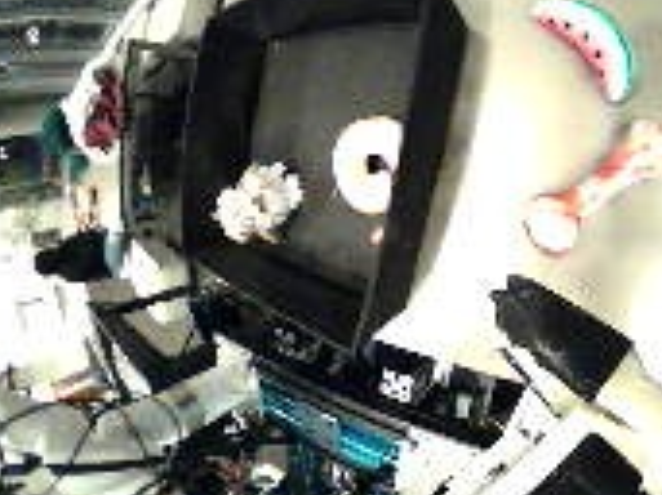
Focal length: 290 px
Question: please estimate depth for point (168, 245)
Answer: The depth is 95.5 in.

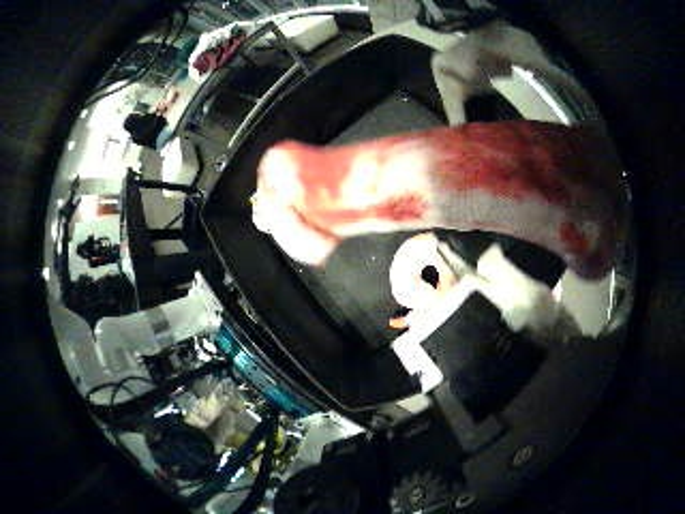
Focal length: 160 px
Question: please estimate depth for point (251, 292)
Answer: The depth is 7.8 in.

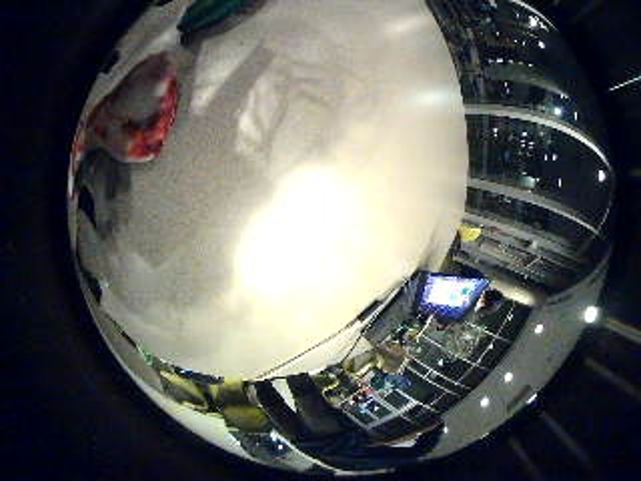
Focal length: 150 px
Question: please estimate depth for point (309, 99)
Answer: The depth is 4.3 in.

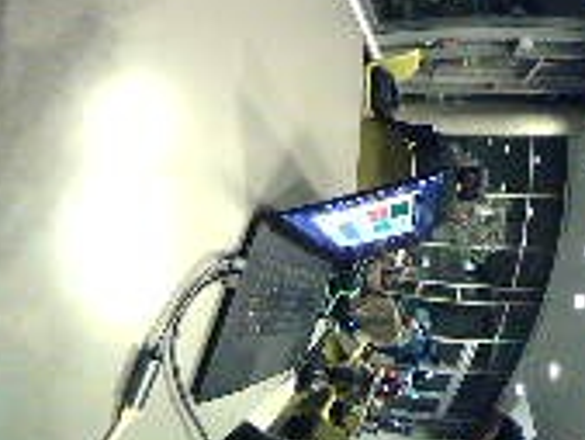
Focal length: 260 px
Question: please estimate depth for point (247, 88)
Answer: The depth is 10.6 in.

